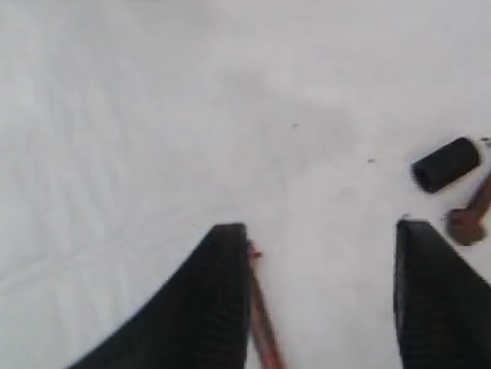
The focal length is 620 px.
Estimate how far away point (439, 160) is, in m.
0.318
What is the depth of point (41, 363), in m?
0.249
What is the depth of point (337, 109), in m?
0.326
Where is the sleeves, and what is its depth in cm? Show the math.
Position in the image: (445, 165)
Edge pixels: (415, 183), (477, 146)
Apparent size = sqrt((477 - 415)^2 + (183 - 146)^2) = 72 px
Real size ≈ 3.8 cm
Depth = focal length * real size / apparent size = 620 * 3.8 / 72 = 32.7 cm
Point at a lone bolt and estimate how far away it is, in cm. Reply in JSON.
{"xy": [269, 347], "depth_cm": 27.0}
